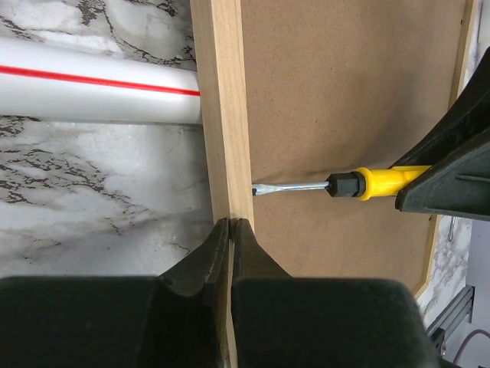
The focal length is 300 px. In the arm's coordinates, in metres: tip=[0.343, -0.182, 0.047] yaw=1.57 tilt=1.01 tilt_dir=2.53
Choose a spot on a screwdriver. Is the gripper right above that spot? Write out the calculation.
Screwdriver: at (364, 183)
Where the gripper would land: (196, 215)
Offset right in the image: about 0.069 m
Offset up in the image: about 0.019 m
Image right, in the arm's axes = (cos(yaw), sin(yaw)) = (cos(1.57), sin(1.57)) = (0.001, 1.000)
Image up, in the arm's axes = (-sin(yaw), cos(yaw)) = (-1.000, 0.001)
Move = offset right * image right + offset up * image up = 0.069 * (0.001, 1.000) + 0.019 * (-1.000, 0.001) = (-0.019, 0.069) m
Target = tip + move = (0.343, -0.182) + (-0.019, 0.069) = (0.324, -0.113) m
Distance to move = sqrt((-0.019)^2 + 0.069^2) = 0.072 m
Lined up (within 0.02 m)? 0.072 >= 0.02, so no
